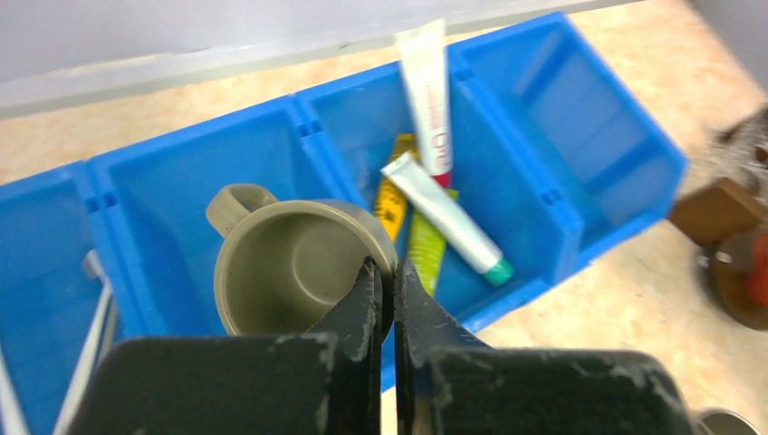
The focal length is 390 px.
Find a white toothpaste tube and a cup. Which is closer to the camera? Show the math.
White toothpaste tube: pixel (430, 199), depth ≈ 37.8 cm
Cup: pixel (297, 246), depth ≈ 16.7 cm
Comparison: 16.7 < 37.8
Closer to the camera: cup
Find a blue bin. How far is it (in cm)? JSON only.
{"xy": [49, 204], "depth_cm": 27.2}
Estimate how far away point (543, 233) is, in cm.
32.9
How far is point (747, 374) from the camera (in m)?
0.409
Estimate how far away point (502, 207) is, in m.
0.368
